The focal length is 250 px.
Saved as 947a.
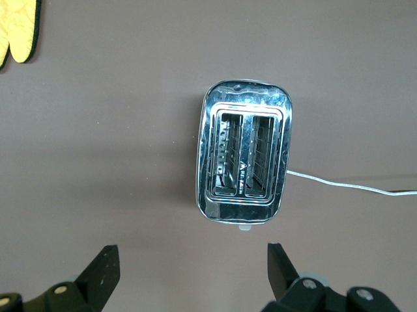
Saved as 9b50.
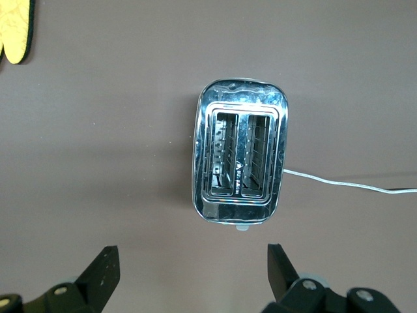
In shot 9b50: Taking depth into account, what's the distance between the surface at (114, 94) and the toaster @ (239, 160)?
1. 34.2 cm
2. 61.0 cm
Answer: 1.
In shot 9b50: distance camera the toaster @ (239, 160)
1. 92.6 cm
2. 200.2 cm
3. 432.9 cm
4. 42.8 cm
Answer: 4.
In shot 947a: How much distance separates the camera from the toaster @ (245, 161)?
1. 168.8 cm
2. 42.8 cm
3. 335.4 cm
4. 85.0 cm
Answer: 2.
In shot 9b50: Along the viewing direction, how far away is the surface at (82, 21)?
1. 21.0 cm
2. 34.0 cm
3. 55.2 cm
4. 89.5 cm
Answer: 3.
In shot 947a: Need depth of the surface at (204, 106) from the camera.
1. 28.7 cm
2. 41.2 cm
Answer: 2.
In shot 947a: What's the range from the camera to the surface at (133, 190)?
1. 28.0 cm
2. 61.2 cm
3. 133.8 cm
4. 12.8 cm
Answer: 2.
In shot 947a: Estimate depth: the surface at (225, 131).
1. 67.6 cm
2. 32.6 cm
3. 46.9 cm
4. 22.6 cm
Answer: 3.
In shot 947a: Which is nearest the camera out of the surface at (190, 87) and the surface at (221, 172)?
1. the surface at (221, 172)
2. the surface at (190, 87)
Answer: 1.
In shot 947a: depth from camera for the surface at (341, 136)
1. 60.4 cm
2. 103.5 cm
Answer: 1.
